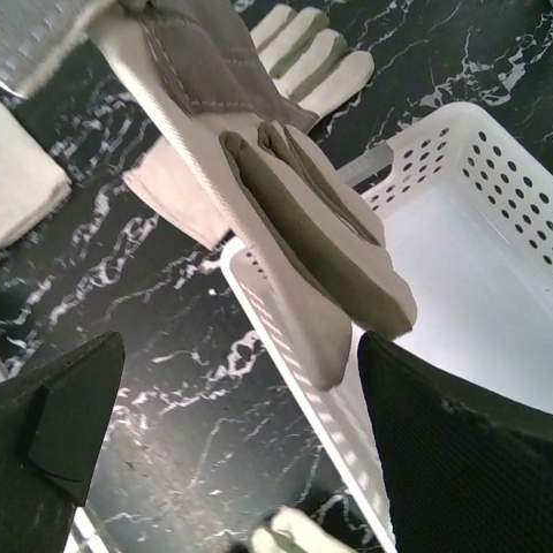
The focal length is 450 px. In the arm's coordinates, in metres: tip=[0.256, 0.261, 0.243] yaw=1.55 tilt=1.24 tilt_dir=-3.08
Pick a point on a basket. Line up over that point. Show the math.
Basket: pixel (507, 264)
Going straight down, the gripper lands at: (300, 393)
Offset right in the image ~ 0.155 m
Offset up in the image ~ 0.102 m
Image right, in the arm's axes = (cos(yaw), sin(yaw)) = (cos(1.55), sin(1.55)) = (0.021, 1.000)
Image up, in the arm's axes = (-sin(yaw), cos(yaw)) = (-1.000, 0.021)
Move = offset right * image right + offset up * image up = 0.155 * (0.021, 1.000) + 0.102 * (-1.000, 0.021) = (-0.099, 0.157) m
New position = tip + move = (0.256, 0.261) + (-0.099, 0.157) = (0.157, 0.418) m
Distance to move = sqrt((-0.099)**2 + 0.157**2) = 0.186 m
Lined up already (within 0.02 m)? 0.186 >= 0.02, so no
